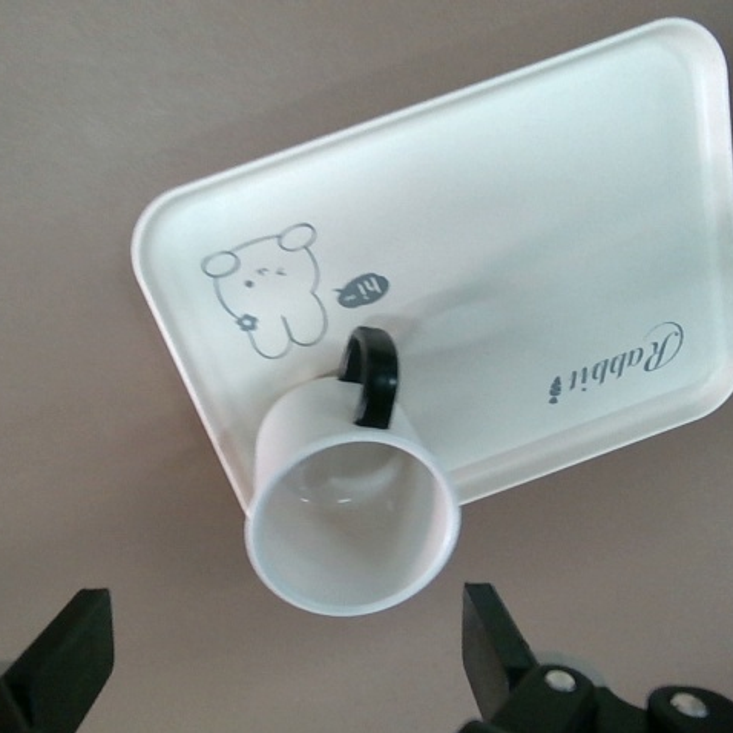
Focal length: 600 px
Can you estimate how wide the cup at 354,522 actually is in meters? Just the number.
0.080
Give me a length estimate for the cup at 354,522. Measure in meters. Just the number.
0.116
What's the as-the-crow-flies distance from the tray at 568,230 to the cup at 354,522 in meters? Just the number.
0.199
